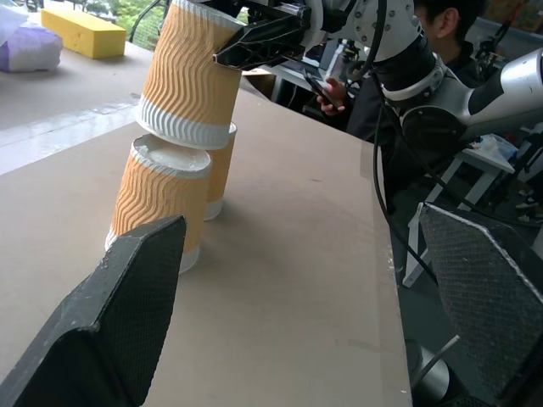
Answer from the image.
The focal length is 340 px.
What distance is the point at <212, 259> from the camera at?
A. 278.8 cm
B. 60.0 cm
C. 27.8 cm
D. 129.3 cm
C.
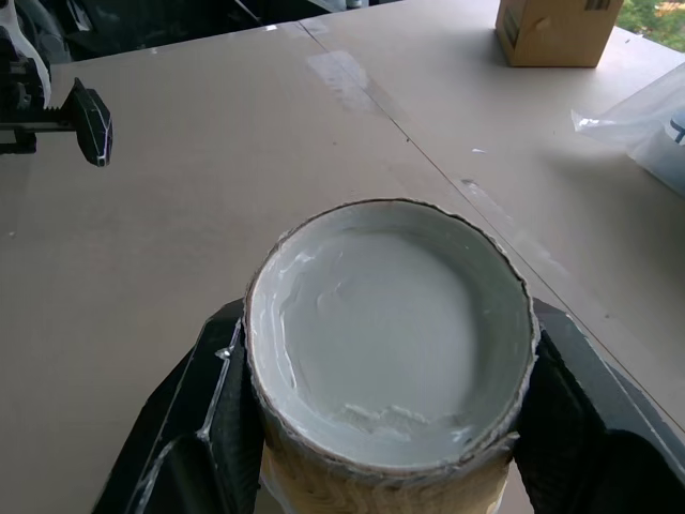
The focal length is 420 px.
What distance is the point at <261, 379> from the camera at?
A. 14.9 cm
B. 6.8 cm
B.
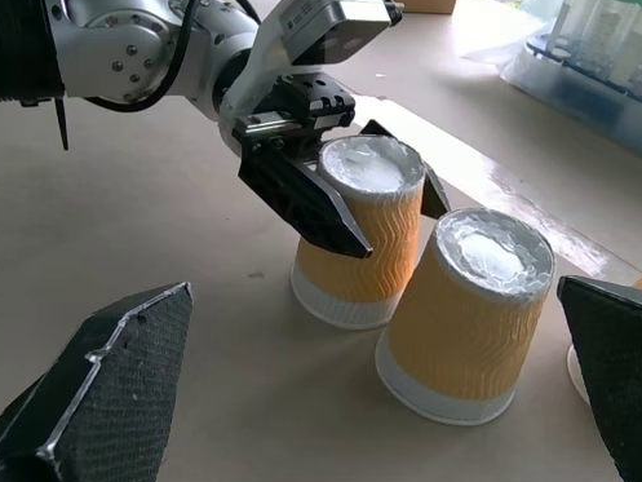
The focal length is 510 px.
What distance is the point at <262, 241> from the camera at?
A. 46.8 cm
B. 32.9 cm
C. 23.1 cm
B.
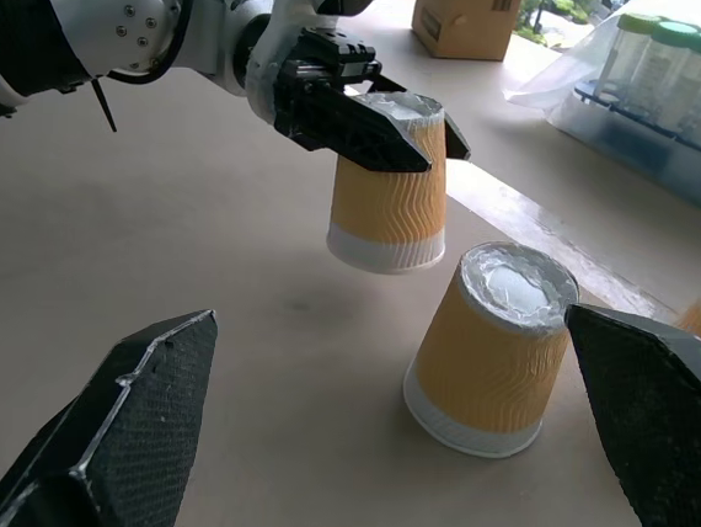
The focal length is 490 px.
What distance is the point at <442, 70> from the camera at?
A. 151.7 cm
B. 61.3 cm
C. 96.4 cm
B.
